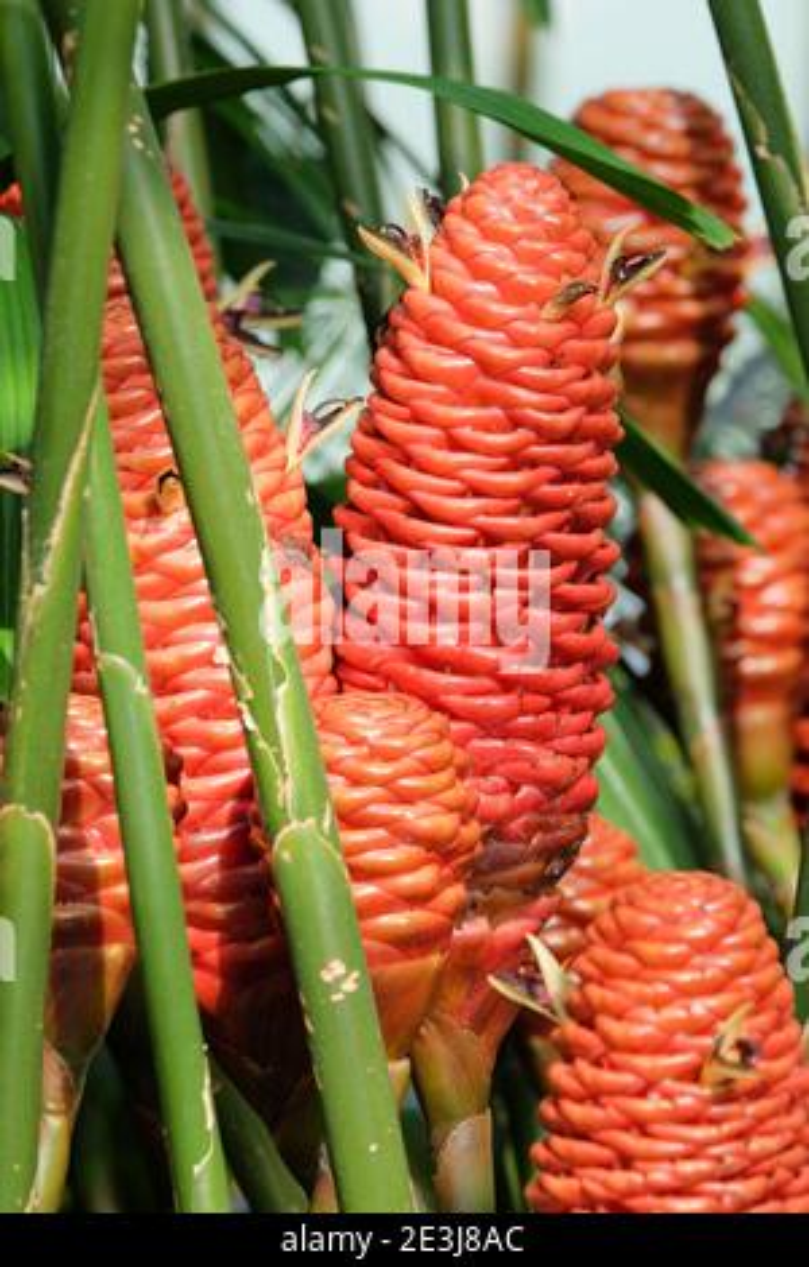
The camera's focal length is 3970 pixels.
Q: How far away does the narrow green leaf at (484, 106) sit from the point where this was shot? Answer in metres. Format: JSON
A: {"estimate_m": 1.047}
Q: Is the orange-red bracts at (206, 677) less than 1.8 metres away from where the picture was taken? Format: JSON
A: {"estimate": true}
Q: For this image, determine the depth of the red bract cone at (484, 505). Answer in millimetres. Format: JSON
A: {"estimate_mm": 1000}
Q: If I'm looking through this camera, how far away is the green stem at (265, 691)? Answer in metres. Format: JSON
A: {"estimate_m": 0.905}
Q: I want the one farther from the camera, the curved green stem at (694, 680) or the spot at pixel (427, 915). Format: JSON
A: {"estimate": "curved green stem at (694, 680)"}
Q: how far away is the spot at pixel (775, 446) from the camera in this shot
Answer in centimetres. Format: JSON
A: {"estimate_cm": 151.3}
